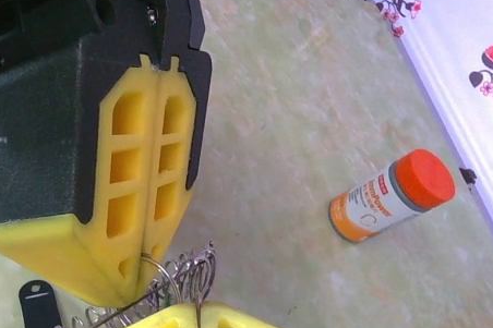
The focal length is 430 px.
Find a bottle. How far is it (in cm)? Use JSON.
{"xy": [389, 196], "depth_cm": 37.8}
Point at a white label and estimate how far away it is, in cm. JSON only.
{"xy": [364, 213], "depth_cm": 40.2}
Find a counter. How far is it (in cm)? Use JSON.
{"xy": [297, 114], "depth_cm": 50.1}
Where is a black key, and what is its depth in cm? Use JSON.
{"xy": [37, 306], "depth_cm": 27.5}
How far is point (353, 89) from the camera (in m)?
0.58
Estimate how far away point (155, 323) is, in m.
0.08
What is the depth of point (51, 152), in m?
0.09
